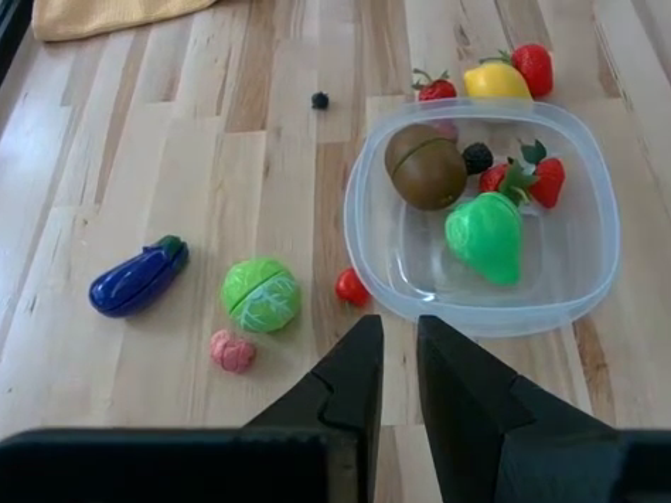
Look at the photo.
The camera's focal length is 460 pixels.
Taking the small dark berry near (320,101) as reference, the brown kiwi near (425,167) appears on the right side in the photo.
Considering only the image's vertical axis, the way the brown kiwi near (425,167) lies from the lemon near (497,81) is down.
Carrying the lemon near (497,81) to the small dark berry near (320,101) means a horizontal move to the left in the frame.
